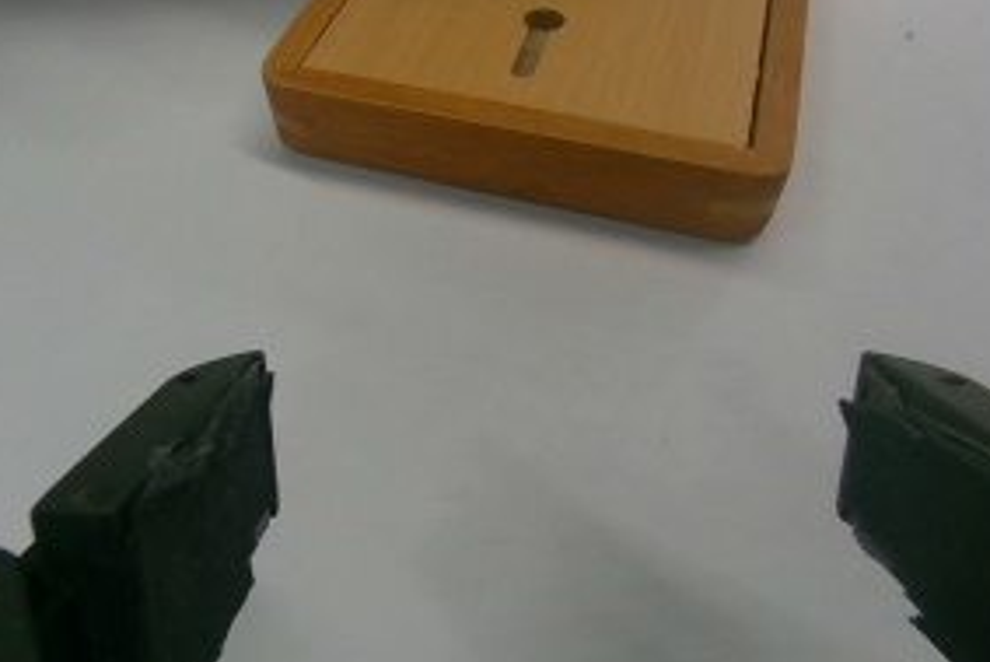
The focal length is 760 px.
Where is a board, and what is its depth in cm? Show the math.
Position in the image: (453, 29)
Edge pixels: (267, 87), (799, 87)
Apparent size = 799 - 267 = 532 px
Physical size: about 12.2 cm
Depth = focal length * physical size / apparent size = 760 * 12.2 / 532 = 17.4 cm
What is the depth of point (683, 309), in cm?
16.6
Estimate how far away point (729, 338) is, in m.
0.162
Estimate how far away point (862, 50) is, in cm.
21.8
